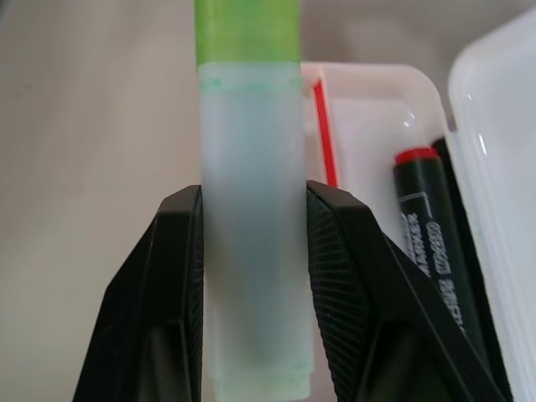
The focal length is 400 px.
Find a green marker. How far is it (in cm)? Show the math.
Location: (254, 185)
Edge pixels: (202, 165), (304, 161)
Size in the image = sqrt((304 - 202)^2 + (165 - 161)^2) = 102 px
Physical size: about 2.4 cm
Depth = focal length * physical size / size in the image = 400 * 2.4 / 102 = 9.4 cm
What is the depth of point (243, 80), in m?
0.09
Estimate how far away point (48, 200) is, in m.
0.16
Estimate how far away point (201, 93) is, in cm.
9.3
